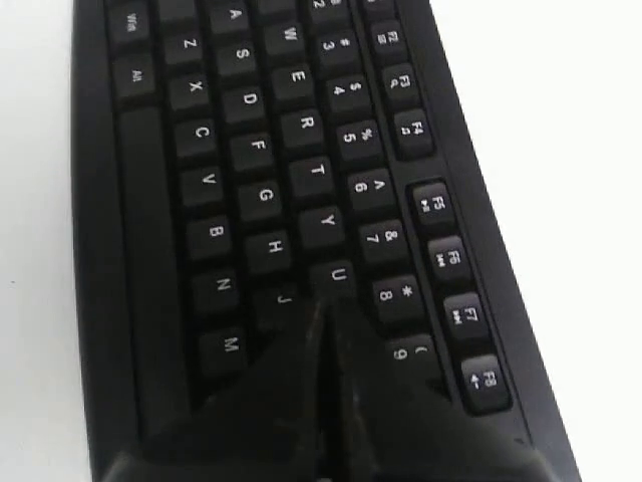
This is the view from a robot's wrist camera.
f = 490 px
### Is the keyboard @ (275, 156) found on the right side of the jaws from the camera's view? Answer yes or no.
no

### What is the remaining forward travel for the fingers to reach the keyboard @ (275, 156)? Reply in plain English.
For the fingertips to be even with the keyboard @ (275, 156), the arm must advance 7.3 centimetres.

